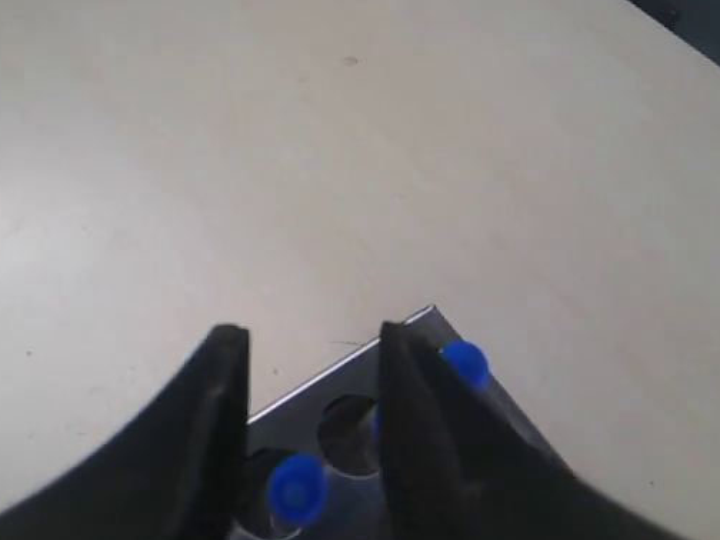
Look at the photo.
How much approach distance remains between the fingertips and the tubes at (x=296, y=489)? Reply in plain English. The tubes at (x=296, y=489) lies ahead of the gripper tips, along the gripper axis, by 0.013 m.
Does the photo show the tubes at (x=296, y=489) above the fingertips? No.
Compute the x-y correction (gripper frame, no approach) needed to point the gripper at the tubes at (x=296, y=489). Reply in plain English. The sideways and vertical offset from the gripper's axis to the tubes at (x=296, y=489) is 0.004 m to the left and 0.037 m down.
